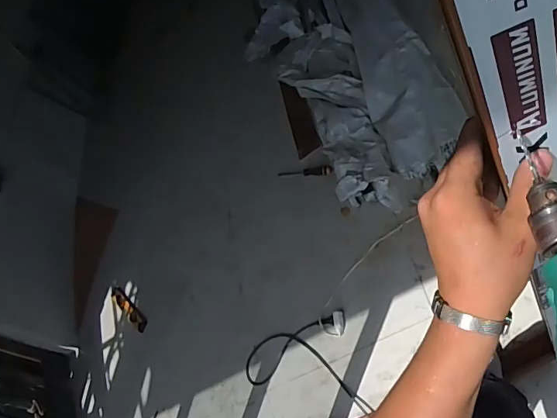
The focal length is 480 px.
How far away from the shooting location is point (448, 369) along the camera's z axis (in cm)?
28.1

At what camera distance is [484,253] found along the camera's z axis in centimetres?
26.4

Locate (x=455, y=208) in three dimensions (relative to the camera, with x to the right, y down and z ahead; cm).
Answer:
(10.4, -0.1, 26.8)

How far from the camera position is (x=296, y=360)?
1.382m

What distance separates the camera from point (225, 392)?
146.7 centimetres

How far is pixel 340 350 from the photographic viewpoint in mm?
1313

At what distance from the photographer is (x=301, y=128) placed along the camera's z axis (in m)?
1.757

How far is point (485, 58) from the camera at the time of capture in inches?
8.22

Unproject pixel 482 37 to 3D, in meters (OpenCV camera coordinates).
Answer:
(0.088, -0.082, 0.198)

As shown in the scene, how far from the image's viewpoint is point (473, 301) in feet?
0.890

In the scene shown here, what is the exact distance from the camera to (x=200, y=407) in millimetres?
1506
